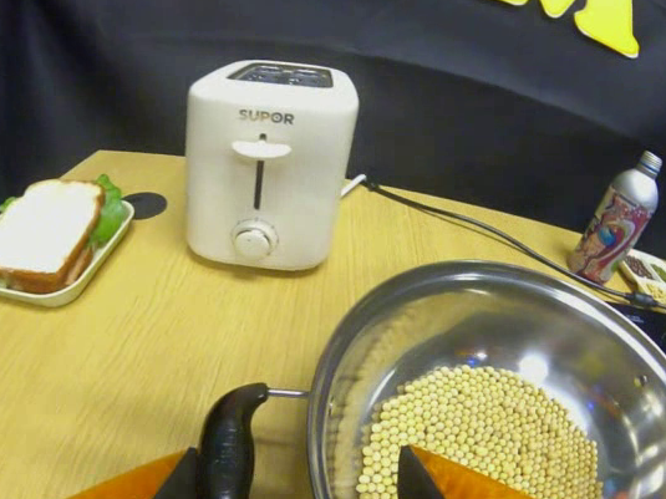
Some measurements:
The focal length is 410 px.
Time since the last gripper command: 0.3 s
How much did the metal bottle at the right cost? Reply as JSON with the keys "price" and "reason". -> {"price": null, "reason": "The photo doesn't show what the bottle cost."}
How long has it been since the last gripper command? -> It has been 0.3 s since the last gripper command.
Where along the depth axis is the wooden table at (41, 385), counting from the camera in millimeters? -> 182
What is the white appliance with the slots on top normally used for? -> Toasting bread
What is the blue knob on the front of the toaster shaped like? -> The knob on the toaster is white rather than blue, and it is round.
